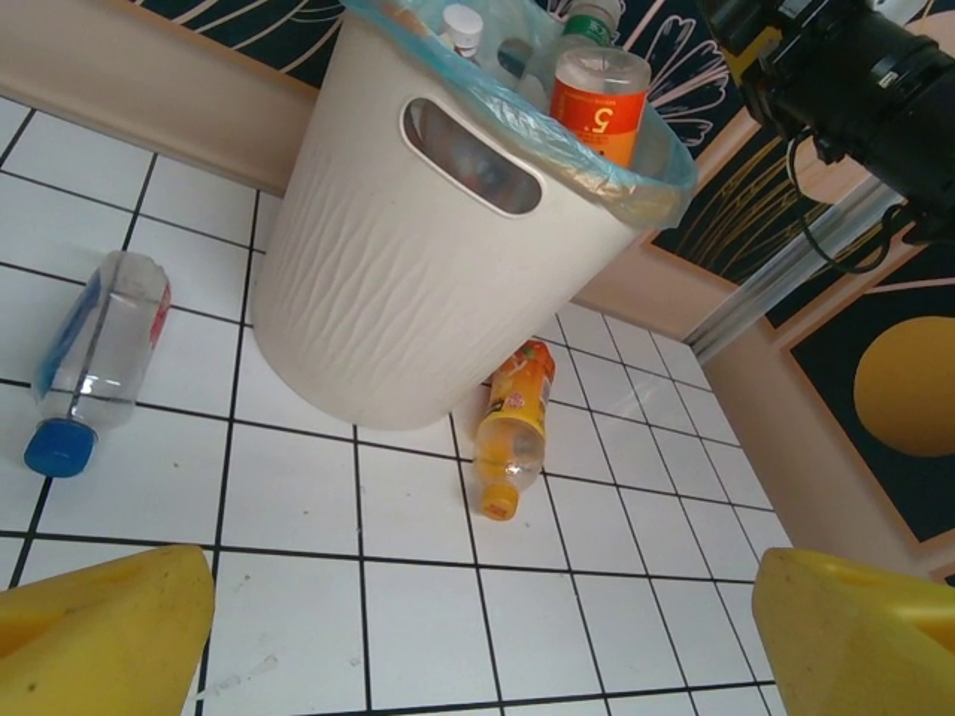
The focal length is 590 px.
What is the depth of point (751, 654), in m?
0.58
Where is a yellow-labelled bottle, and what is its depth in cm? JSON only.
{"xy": [509, 443], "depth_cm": 52.4}
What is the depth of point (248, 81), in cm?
58.4
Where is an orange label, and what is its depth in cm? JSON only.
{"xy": [605, 120], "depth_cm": 36.6}
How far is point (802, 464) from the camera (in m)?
0.83
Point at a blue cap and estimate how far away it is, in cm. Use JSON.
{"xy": [61, 446], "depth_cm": 33.0}
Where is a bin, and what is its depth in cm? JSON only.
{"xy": [406, 279], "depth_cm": 37.9}
